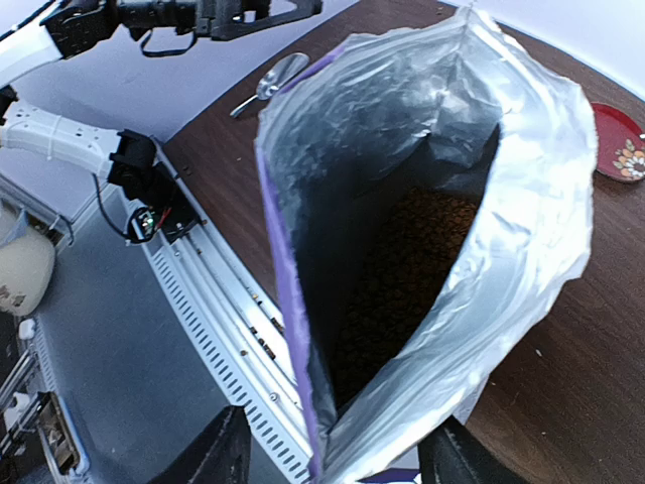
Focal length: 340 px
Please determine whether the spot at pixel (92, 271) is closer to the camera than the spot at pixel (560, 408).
no
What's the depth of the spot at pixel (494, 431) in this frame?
303 mm
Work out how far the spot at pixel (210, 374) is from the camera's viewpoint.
415 mm
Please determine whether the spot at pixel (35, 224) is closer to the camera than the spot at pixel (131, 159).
no
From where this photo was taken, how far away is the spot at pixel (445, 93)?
182 mm
